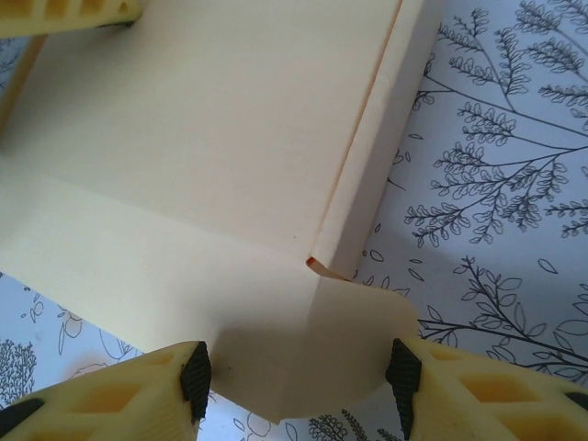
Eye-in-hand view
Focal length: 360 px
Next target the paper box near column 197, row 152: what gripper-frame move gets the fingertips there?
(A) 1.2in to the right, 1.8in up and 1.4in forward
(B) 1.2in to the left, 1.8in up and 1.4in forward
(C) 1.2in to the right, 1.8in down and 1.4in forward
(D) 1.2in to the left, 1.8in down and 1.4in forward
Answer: B
